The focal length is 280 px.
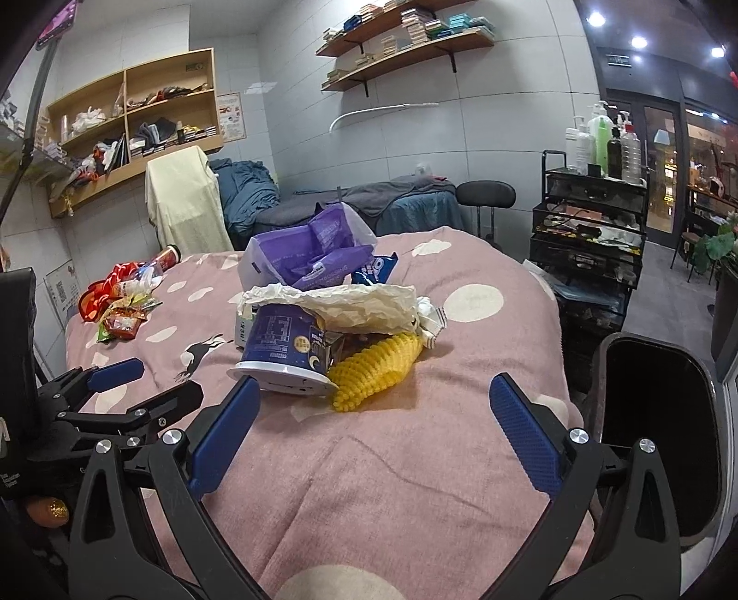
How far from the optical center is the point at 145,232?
1.611 m

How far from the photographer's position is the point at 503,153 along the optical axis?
45.58 inches

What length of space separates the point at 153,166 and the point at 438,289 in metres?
1.892

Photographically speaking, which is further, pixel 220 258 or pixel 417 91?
pixel 417 91

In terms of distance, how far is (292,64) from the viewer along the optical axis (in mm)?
1903

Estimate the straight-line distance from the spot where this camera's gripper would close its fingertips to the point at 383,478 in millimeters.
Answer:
67

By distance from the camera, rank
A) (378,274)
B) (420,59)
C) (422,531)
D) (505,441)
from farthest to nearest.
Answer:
(420,59) → (378,274) → (505,441) → (422,531)

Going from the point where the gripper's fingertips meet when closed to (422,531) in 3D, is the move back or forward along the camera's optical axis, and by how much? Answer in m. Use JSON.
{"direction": "back", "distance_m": 0.022}

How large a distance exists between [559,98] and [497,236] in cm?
81.0

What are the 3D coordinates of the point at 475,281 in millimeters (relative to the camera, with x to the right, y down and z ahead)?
(125, -21, 336)

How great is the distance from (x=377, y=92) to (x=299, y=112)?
102.6 centimetres

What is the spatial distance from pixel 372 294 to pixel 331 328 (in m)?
0.049

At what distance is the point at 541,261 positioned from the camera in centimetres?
68.7

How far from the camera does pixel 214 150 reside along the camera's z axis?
5.480ft

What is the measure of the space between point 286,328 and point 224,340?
185 mm

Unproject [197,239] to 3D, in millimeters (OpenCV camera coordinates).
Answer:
(-1073, -357, 1453)

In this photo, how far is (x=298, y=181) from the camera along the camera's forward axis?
260.4cm

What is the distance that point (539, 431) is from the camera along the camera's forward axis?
0.231 ft

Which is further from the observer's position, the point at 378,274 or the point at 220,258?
the point at 220,258

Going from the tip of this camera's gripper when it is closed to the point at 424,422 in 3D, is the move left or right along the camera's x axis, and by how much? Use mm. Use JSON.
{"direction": "right", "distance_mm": 32}

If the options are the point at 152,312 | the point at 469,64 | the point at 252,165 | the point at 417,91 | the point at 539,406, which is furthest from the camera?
the point at 252,165

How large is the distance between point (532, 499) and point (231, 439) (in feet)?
0.535

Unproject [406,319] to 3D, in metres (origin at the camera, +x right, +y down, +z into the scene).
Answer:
(0.030, 0.020, 0.262)

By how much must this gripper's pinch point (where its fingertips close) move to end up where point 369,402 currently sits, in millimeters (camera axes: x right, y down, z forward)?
(-5, 43, 78)

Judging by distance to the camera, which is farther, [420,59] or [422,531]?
[420,59]

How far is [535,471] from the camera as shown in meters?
0.067

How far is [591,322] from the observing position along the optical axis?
0.608 metres
